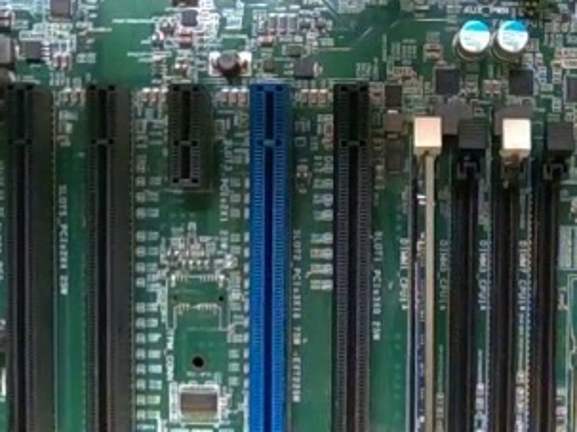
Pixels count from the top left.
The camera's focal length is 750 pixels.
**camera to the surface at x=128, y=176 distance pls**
7.8 inches.

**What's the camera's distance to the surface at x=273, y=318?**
7.3 inches.

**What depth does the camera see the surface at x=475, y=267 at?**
7.3 inches.

